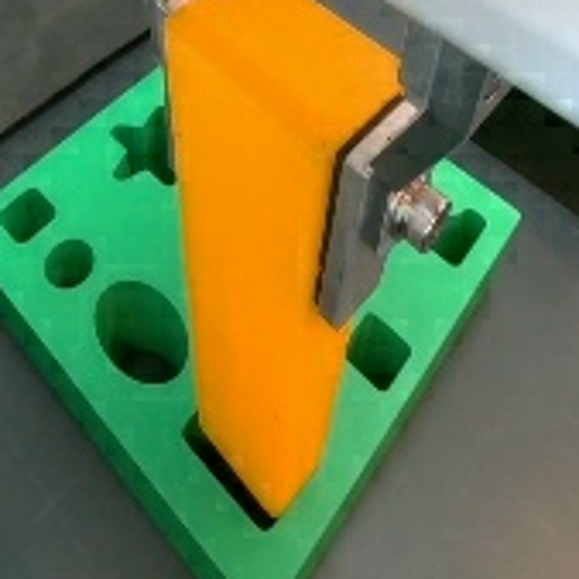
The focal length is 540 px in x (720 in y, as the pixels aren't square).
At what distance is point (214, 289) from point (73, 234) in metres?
0.159

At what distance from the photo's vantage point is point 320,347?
16.4 cm

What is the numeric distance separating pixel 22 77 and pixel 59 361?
21.4 cm

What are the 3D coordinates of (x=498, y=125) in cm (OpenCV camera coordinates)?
(15.2, -9.0, 41.4)

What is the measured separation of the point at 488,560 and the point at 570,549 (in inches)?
1.73

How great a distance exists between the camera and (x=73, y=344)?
25.6 centimetres

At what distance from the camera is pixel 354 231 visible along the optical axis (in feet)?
0.388

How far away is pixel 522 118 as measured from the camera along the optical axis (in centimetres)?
40.1

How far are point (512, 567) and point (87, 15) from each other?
405 millimetres

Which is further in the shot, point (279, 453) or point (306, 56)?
point (279, 453)

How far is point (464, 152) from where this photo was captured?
1.396 feet

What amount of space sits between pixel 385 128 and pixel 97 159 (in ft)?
0.818

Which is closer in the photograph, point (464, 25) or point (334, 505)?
point (464, 25)

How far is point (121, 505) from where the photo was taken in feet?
0.878

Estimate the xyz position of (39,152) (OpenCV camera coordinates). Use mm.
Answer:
(-183, -76, 379)

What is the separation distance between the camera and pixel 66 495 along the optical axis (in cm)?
26.7

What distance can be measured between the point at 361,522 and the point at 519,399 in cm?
11.5

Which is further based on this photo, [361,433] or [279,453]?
[361,433]

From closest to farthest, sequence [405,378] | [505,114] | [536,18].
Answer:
[536,18] → [405,378] → [505,114]

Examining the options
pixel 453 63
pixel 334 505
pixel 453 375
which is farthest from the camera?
pixel 453 375

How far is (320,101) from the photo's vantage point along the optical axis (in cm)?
11.6

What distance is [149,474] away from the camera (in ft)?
0.751

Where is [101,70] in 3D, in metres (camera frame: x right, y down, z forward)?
(-0.153, -0.134, 0.427)
